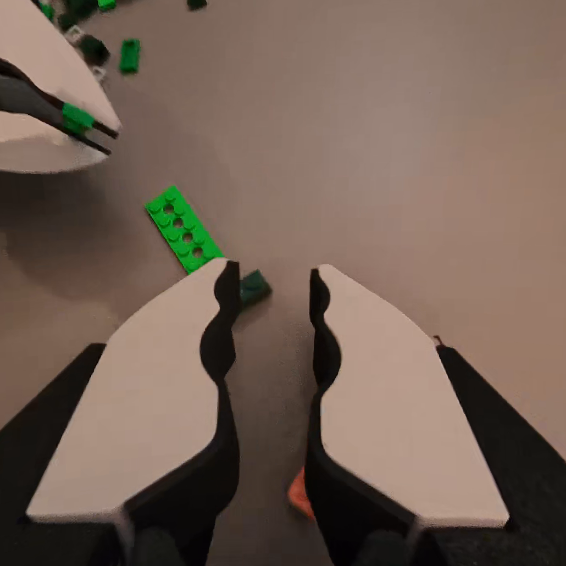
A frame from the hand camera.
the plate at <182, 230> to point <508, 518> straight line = 15.4 centimeters.
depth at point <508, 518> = 6.2 centimeters.
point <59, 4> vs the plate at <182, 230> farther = Point <59, 4>.
